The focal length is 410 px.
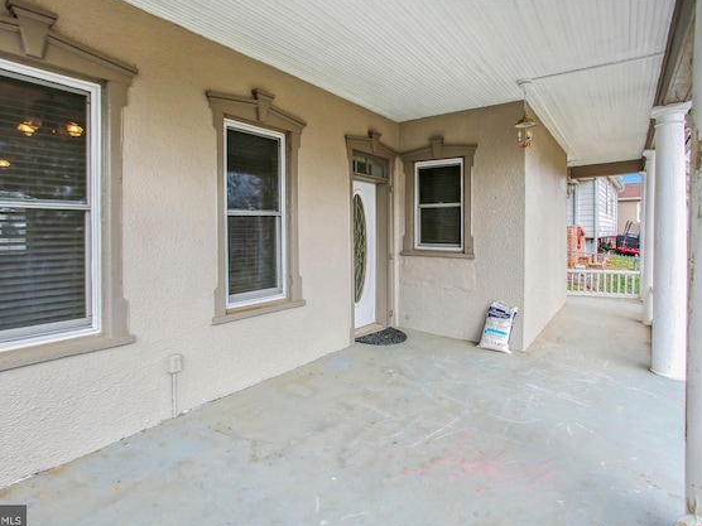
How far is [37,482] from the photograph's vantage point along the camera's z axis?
87.3 inches

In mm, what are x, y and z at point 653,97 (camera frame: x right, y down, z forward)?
(3385, -1852, 4715)

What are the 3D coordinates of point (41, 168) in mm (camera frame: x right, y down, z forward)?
(-1803, -550, 2379)

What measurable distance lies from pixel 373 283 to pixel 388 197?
116cm

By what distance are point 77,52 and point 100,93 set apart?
0.25m

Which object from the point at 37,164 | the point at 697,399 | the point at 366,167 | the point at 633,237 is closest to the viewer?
the point at 697,399

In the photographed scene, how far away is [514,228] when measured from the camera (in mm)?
4791

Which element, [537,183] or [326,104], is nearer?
[326,104]

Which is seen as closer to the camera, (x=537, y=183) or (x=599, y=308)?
(x=537, y=183)

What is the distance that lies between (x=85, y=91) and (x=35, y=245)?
3.27ft

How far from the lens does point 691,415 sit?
1793 mm

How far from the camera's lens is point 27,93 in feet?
7.67

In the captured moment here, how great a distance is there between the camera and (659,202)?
4.11 metres

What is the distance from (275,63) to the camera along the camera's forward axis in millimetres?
3687

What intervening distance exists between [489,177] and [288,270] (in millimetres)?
2659

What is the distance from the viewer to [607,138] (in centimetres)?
669

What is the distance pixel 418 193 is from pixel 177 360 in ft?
12.4

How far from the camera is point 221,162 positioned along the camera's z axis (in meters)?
3.30

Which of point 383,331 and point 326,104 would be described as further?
point 383,331

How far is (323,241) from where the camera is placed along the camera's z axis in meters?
4.40

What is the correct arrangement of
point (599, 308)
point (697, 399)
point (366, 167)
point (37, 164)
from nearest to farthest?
point (697, 399), point (37, 164), point (366, 167), point (599, 308)

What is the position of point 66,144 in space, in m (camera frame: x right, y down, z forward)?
(-1.73, -0.72, 2.49)

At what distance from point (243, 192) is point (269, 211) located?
33cm
